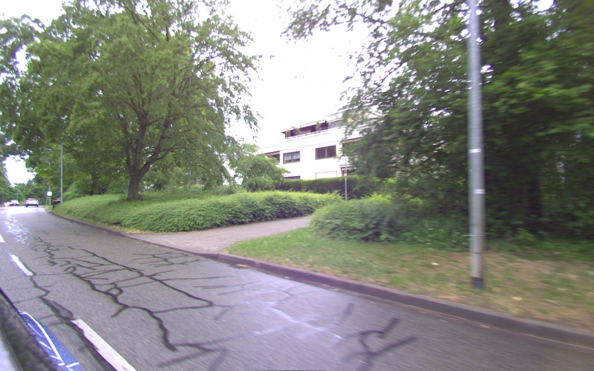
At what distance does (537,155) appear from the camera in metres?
5.48

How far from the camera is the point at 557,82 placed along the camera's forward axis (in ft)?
15.5

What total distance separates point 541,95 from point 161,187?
27256 millimetres

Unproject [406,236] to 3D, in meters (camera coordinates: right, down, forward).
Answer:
(2.64, 1.17, 7.11)

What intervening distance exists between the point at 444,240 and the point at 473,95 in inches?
127

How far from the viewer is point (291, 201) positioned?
16.7m

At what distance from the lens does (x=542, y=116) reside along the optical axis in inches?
200

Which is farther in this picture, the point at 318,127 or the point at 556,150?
the point at 318,127

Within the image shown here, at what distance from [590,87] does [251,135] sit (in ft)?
54.6

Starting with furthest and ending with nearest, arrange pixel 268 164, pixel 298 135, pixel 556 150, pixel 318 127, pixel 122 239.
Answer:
pixel 298 135
pixel 318 127
pixel 268 164
pixel 122 239
pixel 556 150

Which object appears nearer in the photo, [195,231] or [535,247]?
[535,247]

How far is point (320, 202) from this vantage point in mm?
18608

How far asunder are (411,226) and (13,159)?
117 ft

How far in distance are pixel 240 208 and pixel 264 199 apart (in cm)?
217

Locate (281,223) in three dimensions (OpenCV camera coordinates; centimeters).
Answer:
(-49, 176, 1419)

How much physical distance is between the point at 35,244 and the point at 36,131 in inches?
446

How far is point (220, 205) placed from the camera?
45.5 feet

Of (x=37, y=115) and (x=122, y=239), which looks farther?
(x=37, y=115)

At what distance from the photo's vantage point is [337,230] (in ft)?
28.4

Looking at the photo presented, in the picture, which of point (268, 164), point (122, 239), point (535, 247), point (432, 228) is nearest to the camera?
point (535, 247)

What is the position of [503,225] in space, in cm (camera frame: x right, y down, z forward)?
(436, 83, 638)

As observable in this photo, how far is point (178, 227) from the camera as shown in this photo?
12310mm

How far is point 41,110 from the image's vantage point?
1459 centimetres
